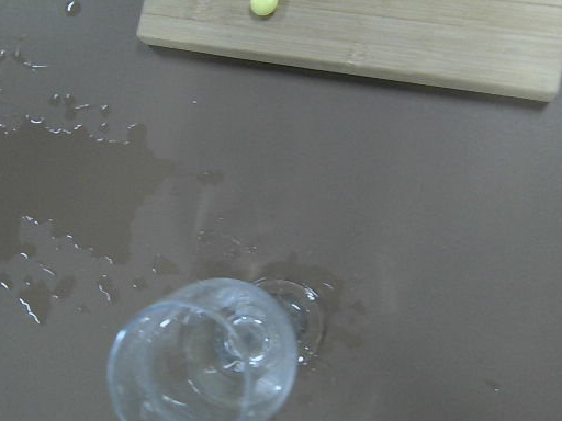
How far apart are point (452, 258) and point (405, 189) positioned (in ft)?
0.199

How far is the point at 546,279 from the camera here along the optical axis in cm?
35.1

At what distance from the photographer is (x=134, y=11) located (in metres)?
0.444

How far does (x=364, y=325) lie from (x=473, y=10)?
241mm

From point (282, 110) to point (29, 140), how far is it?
0.755ft

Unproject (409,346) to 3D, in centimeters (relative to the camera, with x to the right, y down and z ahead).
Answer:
(9.4, 9.9, 36.5)

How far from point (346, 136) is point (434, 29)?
3.88 inches

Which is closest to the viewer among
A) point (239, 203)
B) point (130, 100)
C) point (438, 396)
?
point (438, 396)

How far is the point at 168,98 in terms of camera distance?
1.403ft

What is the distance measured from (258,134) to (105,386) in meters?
0.240

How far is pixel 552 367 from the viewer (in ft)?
1.128

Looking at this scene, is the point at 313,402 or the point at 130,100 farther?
the point at 130,100

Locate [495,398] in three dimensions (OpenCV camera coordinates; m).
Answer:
(0.150, 0.132, 0.349)

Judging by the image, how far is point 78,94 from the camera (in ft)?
1.468

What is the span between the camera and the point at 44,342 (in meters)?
0.428

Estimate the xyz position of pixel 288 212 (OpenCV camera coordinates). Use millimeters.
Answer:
(6, 1, 395)

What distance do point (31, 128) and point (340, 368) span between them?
337 millimetres

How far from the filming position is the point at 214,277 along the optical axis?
0.402 m

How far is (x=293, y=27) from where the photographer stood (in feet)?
1.290

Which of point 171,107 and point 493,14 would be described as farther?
point 171,107

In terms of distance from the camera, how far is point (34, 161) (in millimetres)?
449

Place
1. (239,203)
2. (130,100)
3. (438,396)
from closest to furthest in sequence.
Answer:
(438,396)
(239,203)
(130,100)

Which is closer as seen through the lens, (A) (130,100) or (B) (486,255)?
(B) (486,255)
